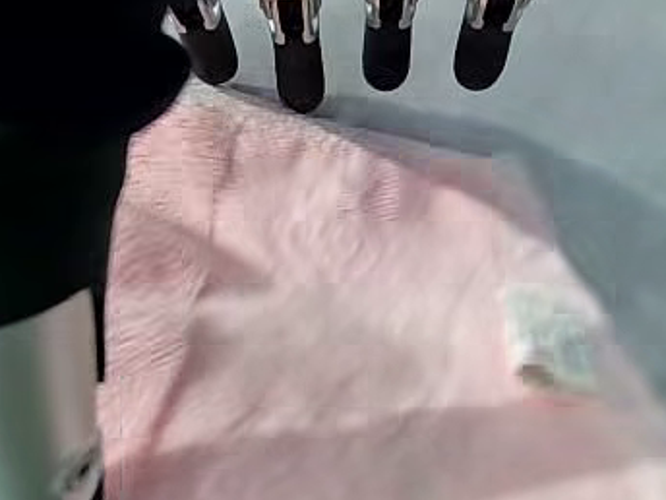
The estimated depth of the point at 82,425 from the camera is 74 millimeters.
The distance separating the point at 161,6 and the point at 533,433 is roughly 138 millimeters.
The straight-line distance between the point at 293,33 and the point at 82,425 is 100 millimeters.
